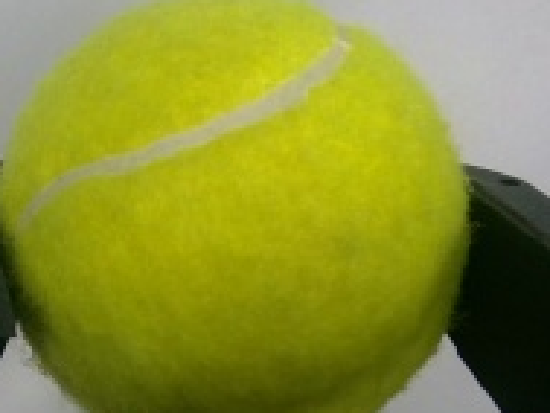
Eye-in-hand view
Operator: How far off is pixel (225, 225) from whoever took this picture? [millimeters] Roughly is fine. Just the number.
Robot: 66
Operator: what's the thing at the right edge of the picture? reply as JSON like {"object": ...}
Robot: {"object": "dark gripper finger"}
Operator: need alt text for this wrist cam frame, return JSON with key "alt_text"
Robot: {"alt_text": "Close-up of a fuzzy yellow-green ball with a pale curved seam, between dark gripper fingers against a plain light grey background"}
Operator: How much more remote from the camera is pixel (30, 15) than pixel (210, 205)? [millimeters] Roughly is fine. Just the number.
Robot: 124
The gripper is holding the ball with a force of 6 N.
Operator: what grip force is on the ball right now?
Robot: 6 N
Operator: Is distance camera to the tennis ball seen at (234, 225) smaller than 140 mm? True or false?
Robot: True.
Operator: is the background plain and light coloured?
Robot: Yes, it's a plain light grey.
